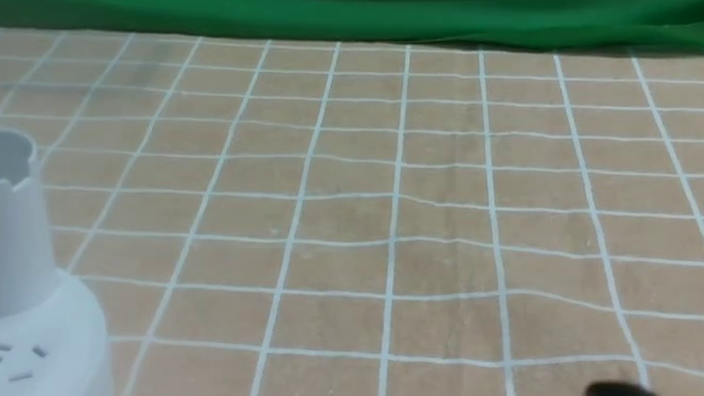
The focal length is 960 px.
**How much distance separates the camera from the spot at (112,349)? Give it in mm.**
~391 mm

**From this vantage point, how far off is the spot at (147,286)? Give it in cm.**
~42.9 cm

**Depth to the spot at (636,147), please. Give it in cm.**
~53.4 cm

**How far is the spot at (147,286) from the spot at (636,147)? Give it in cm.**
~27.7 cm

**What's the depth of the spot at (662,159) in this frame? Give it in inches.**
~20.6 in

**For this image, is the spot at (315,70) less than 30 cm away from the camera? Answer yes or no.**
No

